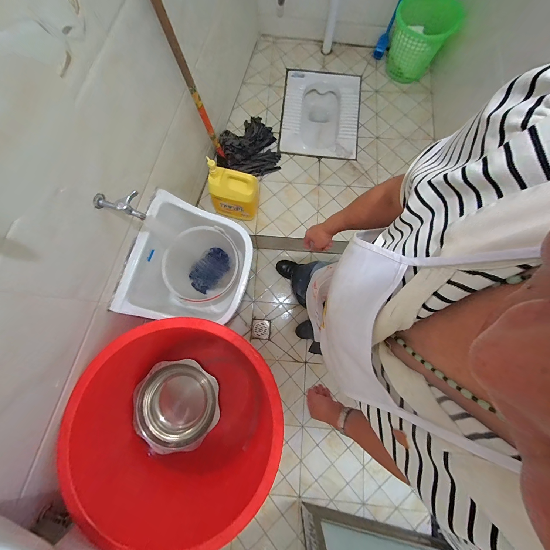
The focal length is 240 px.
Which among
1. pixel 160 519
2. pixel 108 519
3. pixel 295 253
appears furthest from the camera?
pixel 295 253

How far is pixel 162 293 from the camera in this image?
995 millimetres

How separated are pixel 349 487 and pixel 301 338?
0.720m

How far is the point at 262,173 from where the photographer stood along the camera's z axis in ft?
4.134

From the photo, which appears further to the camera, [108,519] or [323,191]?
[323,191]

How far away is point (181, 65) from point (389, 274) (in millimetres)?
921

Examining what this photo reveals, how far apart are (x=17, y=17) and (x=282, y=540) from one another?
1923 mm

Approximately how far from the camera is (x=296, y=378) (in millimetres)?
1235

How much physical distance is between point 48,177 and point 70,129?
143mm

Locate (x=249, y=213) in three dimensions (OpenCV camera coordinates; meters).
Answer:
(-0.120, -0.290, 1.146)

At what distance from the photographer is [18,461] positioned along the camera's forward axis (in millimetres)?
692

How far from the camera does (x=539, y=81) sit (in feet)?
0.544

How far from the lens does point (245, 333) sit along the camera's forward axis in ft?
4.205

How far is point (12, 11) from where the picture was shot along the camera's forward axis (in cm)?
40.3

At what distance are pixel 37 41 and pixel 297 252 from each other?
1118 millimetres

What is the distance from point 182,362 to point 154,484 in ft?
1.386

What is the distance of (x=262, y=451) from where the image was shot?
0.946 metres

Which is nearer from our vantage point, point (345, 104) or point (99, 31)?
point (99, 31)

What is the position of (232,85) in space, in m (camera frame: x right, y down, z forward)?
(-0.227, -1.016, 1.298)

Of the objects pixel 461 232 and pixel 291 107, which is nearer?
pixel 461 232

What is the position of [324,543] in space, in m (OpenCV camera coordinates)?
(0.191, 1.030, 0.929)

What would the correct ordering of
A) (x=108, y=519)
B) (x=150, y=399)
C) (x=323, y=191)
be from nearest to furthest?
(x=108, y=519) < (x=150, y=399) < (x=323, y=191)

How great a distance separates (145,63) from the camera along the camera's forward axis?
28.43 inches
